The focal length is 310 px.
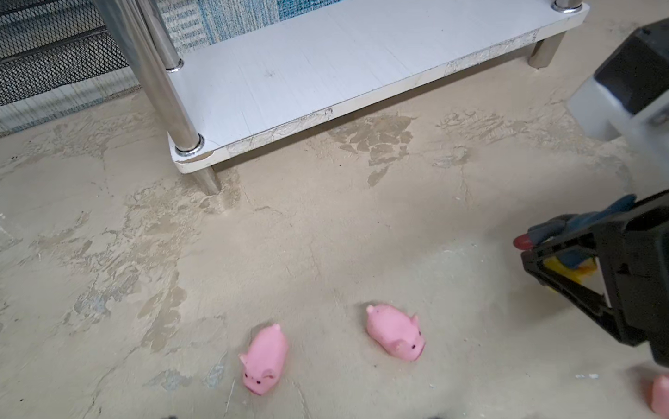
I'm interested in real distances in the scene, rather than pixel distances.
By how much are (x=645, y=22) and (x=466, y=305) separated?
1.653 ft

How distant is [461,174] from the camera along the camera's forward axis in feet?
1.172

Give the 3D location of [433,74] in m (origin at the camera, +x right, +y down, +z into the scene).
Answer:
(0.106, -0.138, 0.364)

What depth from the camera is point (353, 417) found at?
0.228 meters

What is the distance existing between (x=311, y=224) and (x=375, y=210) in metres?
0.069

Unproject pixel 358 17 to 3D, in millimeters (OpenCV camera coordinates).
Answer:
(29, -237, 432)

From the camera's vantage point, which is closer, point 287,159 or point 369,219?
point 369,219

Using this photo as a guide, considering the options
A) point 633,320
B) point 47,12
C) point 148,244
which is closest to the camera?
point 633,320

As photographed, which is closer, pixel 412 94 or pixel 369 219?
pixel 369 219

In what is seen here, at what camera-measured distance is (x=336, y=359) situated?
25.1cm

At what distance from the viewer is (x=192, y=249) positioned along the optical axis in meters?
0.315

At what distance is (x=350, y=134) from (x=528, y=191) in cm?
20.0

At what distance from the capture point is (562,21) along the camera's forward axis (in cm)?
39.6

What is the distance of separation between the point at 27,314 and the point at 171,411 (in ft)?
0.637

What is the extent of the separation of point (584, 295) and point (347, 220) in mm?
190

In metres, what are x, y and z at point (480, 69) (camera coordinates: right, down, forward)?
(0.196, -0.178, 0.461)

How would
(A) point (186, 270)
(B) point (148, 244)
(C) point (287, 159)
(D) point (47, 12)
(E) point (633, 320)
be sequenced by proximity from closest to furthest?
(E) point (633, 320), (A) point (186, 270), (B) point (148, 244), (C) point (287, 159), (D) point (47, 12)

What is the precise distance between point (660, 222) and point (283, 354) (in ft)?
0.766

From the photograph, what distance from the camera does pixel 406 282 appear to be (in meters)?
0.288

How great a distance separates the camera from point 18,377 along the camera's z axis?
244 mm

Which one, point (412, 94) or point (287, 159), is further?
point (412, 94)

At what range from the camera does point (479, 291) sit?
0.924 ft

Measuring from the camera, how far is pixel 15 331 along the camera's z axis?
0.269m
